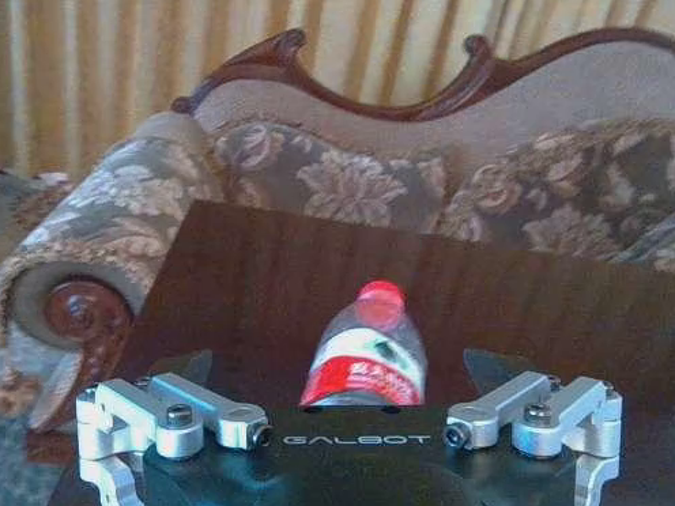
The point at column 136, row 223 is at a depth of 93 cm.
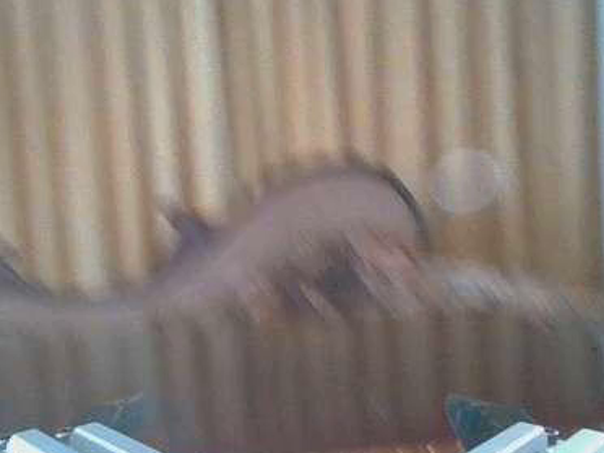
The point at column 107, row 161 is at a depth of 216 cm.
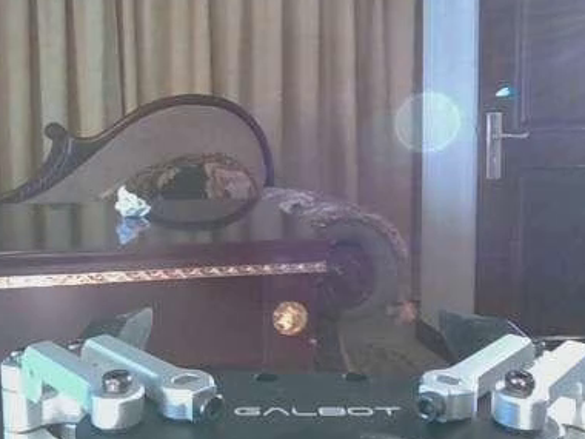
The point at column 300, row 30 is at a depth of 288 cm.
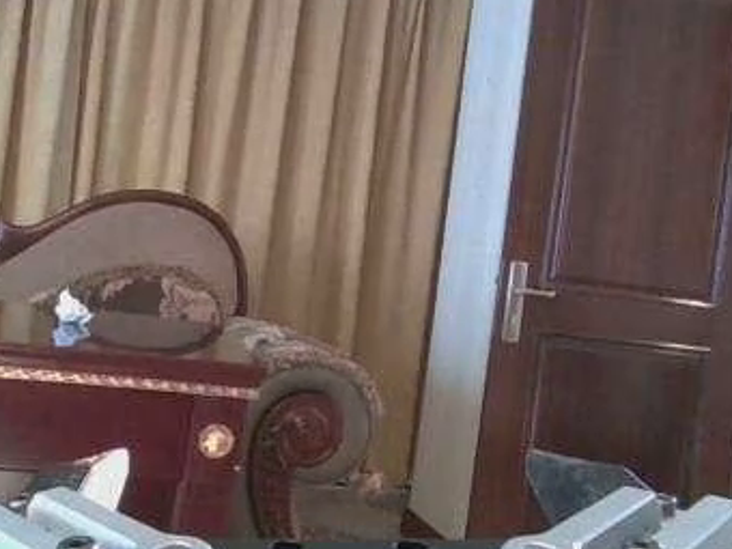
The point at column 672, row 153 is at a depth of 258 cm.
